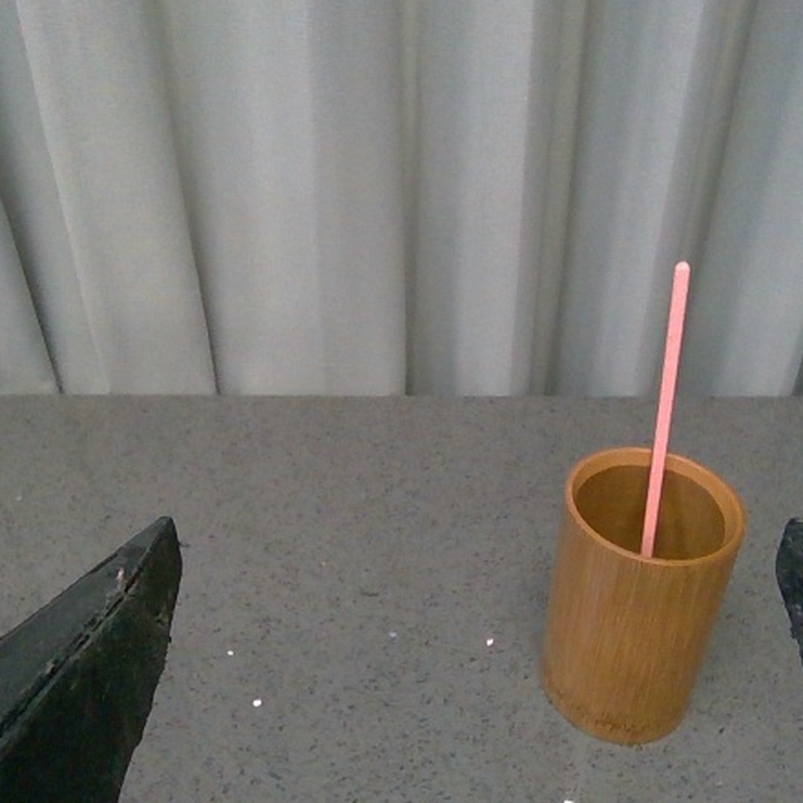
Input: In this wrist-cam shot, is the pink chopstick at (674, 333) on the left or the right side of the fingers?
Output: right
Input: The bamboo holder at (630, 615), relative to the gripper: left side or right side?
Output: right
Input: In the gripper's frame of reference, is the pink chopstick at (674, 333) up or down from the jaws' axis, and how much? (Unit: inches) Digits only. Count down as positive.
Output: 3.7
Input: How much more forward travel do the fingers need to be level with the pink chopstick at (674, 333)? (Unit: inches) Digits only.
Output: 9.7
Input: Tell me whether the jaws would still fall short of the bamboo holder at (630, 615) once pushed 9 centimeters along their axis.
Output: yes
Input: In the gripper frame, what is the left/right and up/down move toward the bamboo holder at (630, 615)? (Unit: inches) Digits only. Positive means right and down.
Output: 3.6, 7.3
